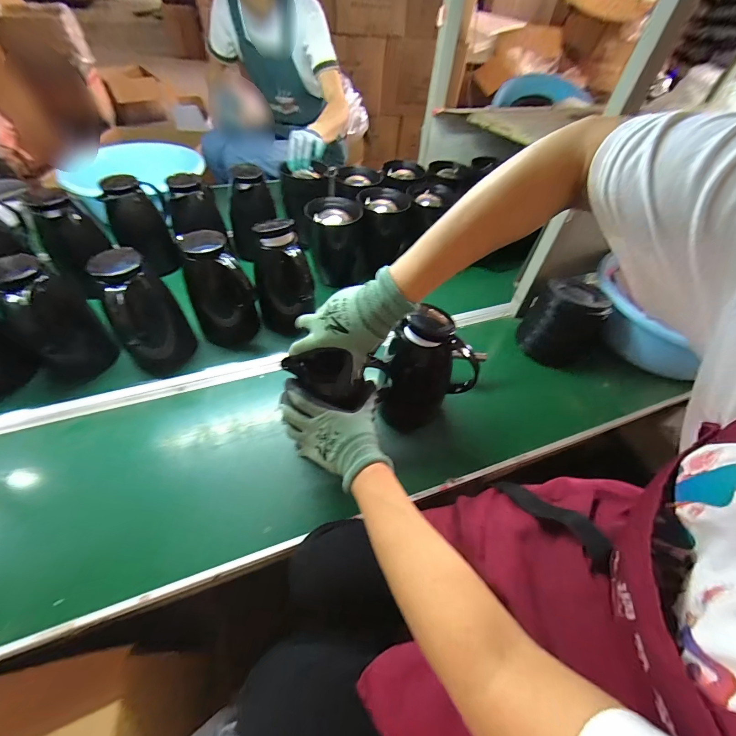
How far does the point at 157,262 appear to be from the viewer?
928 millimetres

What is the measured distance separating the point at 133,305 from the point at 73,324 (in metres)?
0.15

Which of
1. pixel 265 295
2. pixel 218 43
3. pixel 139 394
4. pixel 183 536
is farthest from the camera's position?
pixel 218 43

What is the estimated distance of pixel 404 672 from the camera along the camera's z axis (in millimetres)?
406

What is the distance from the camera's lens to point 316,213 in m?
0.78

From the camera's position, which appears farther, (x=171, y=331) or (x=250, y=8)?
(x=250, y=8)

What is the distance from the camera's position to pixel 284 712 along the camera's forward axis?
37.2 cm

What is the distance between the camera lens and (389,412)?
61.2 cm

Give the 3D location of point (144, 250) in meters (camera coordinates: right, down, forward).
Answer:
(-0.588, -0.308, 0.894)

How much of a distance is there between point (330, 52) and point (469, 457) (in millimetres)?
1284

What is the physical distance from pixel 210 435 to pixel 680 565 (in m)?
0.64

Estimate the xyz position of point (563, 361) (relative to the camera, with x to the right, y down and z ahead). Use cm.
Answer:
(45.7, -1.5, 79.4)

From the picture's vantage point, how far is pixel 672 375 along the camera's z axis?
744mm

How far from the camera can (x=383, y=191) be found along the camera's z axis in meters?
0.87

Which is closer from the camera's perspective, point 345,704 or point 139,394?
point 345,704

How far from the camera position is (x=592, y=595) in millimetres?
359

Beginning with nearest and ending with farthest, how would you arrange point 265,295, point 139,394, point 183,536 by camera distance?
point 183,536 → point 139,394 → point 265,295

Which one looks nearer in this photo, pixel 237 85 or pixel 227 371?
pixel 227 371

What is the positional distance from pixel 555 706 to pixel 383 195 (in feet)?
3.05

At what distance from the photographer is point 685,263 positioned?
0.861ft

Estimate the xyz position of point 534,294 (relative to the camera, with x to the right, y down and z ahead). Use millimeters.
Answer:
(403, -178, 821)

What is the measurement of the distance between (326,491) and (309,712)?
256 mm

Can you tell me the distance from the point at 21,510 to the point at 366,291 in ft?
2.20
